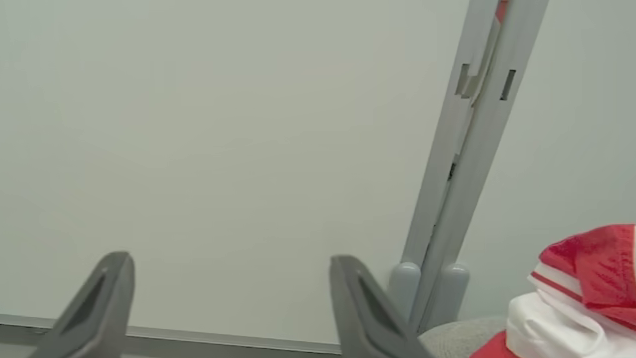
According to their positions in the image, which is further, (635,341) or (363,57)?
(363,57)

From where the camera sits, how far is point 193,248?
0.664m

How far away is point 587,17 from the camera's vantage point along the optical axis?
0.612m

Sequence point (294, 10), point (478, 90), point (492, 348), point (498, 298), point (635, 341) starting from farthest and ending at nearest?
1. point (498, 298)
2. point (478, 90)
3. point (294, 10)
4. point (492, 348)
5. point (635, 341)

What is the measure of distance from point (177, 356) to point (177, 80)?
0.456 m

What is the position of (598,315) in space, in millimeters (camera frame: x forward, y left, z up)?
(311, -159, -80)

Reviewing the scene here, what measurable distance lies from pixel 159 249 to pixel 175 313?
4.48 inches

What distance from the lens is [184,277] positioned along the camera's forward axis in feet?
2.232

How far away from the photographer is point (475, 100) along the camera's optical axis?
0.641 m

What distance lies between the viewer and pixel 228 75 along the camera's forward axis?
0.585 meters

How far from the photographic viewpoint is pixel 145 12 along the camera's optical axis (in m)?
0.545

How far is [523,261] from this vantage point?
730 mm

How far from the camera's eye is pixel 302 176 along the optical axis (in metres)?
0.643

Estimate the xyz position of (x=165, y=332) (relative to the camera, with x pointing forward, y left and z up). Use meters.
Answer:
(0.713, 0.231, -0.237)

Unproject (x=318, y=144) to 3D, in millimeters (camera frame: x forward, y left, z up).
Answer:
(631, 1, 42)

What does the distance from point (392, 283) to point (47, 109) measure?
1.685ft

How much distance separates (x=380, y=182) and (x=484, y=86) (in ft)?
0.524

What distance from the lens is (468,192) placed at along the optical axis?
2.241 feet

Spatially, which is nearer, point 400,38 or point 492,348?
point 492,348

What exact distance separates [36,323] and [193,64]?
0.475 m

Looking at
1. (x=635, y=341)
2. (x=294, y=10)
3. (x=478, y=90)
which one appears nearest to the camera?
(x=635, y=341)

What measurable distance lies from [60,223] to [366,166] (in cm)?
41.9

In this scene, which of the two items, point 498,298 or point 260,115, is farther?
point 498,298
